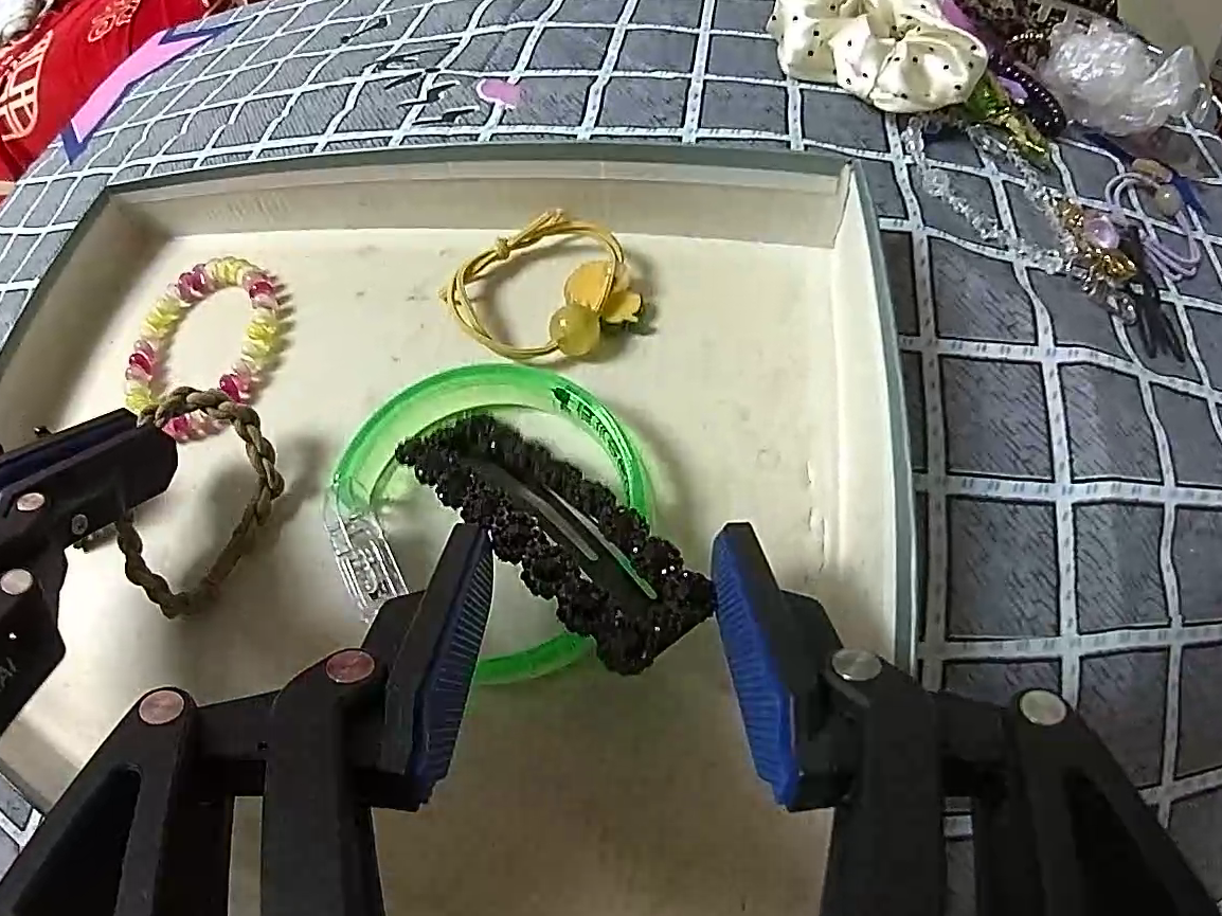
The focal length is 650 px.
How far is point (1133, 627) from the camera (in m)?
0.115
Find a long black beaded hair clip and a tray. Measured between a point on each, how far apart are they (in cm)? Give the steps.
Long black beaded hair clip: at (617, 586), depth ≈ 12.2 cm
Tray: at (600, 868), depth ≈ 10.8 cm
Gap in the image plane ≈ 6.2 cm
Depth gap = 12.2 - 10.8 = 1.4 cm
Distance = √(gap in the image plane² + depth gap²) = √(6.2² + 1.4²) = 6.4 cm
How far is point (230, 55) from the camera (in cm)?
33.7
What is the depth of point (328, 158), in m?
0.195
